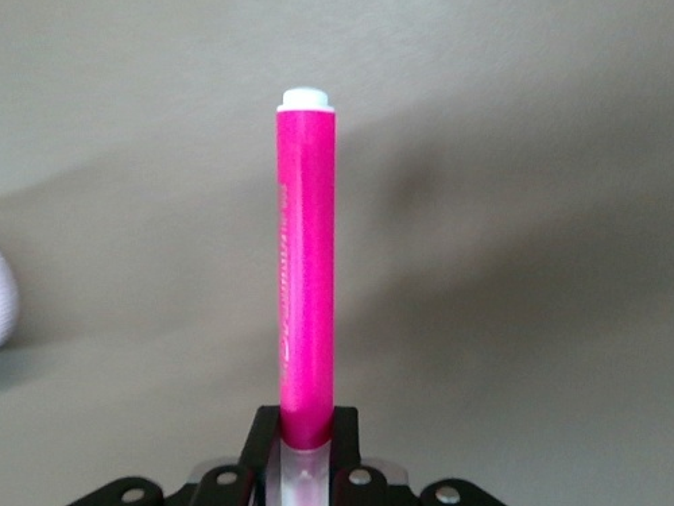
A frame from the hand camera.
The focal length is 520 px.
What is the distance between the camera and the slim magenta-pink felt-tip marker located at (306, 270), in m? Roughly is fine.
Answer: That's 0.13 m.
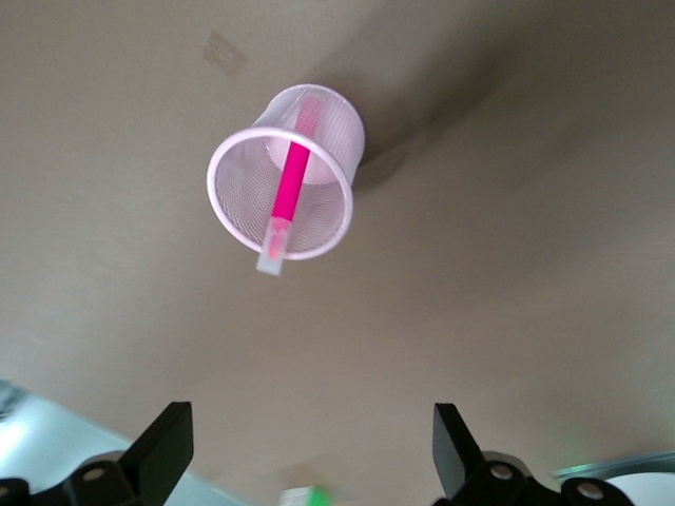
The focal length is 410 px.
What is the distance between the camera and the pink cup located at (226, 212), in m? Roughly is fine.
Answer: That's 0.25 m.
